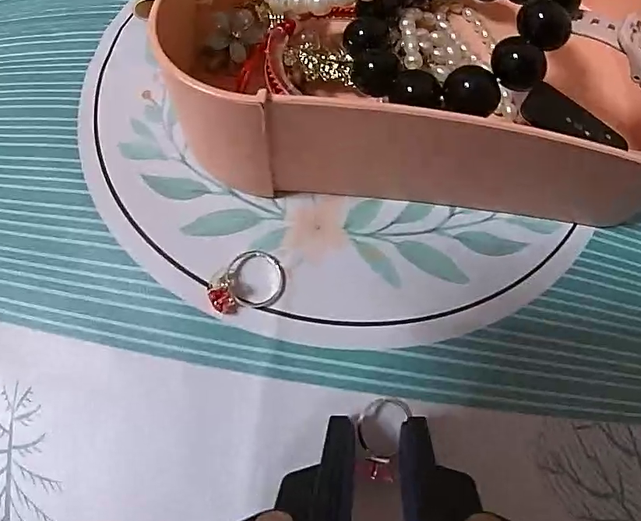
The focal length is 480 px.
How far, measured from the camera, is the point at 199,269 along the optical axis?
138mm

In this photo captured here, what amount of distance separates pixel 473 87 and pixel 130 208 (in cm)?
10.6

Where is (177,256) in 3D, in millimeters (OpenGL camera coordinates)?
(-43, 2, -139)

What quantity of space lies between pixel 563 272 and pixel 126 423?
0.469 feet

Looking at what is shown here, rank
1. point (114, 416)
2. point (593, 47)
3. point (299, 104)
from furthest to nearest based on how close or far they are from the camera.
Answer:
point (593, 47), point (114, 416), point (299, 104)

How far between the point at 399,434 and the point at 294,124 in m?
0.086

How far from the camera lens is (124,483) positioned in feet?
0.388

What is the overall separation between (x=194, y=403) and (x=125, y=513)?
40 mm

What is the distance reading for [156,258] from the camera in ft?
0.455

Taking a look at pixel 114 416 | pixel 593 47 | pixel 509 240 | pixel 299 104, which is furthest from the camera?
pixel 593 47

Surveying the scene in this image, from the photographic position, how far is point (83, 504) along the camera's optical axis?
0.378ft

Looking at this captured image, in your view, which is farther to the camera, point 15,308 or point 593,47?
point 593,47

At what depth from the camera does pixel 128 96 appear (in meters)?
0.157

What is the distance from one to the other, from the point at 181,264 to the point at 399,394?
74 mm

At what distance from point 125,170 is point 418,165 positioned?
0.093m

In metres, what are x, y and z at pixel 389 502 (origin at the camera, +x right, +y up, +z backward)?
(0.018, -0.067, -0.120)

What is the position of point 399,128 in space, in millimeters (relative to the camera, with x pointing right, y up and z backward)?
(18, 31, -109)

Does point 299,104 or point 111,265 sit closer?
point 299,104

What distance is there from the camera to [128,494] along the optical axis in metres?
0.117

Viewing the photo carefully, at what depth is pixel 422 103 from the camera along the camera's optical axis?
4.70 inches

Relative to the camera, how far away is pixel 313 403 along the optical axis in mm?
128

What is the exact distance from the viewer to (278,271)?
0.452ft

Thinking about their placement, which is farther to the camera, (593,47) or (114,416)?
(593,47)
